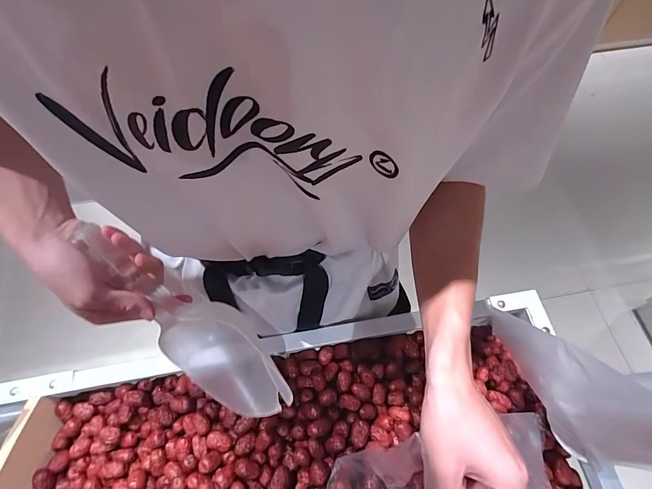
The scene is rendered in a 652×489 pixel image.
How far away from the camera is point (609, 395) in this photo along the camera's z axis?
349 mm

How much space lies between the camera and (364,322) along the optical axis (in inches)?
21.48

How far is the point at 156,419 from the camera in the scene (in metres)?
0.49

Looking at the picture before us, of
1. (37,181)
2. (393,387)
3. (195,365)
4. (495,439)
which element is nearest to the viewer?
(495,439)

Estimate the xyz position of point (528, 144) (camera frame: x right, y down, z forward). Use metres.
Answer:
(0.191, -0.095, 0.336)

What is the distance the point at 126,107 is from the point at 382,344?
17.94 inches

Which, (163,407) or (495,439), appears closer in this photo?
(495,439)

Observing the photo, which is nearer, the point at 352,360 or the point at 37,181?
the point at 37,181

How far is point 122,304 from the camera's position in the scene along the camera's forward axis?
0.32 m

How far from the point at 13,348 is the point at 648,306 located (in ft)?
8.76

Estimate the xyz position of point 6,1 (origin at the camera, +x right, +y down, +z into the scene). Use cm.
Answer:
(-14.2, -10.8, 15.8)

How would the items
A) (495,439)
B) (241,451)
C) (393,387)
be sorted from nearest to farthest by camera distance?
(495,439) < (241,451) < (393,387)

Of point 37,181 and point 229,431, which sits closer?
point 37,181

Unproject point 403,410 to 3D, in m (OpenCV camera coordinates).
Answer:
(0.106, 0.228, 0.489)

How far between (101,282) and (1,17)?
212 millimetres

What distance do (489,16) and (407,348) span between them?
0.49m

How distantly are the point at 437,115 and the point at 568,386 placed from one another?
1.182ft

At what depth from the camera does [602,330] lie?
1.54m

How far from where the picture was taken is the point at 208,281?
416 millimetres

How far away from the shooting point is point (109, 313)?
1.066 feet

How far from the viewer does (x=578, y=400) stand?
390 mm

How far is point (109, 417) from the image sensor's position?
0.52m
